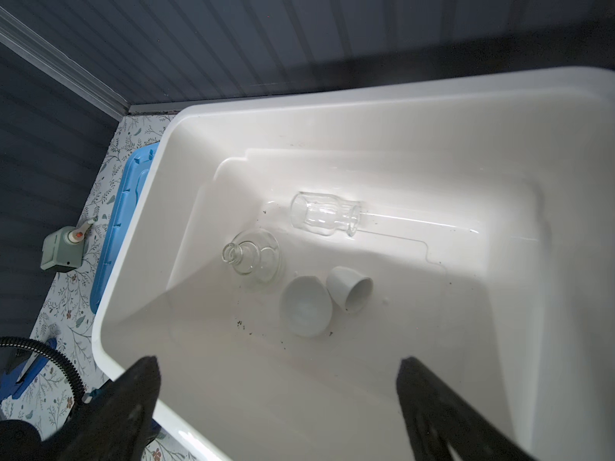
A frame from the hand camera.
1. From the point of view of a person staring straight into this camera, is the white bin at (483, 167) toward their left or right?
left
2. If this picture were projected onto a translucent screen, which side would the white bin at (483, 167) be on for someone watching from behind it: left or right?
left
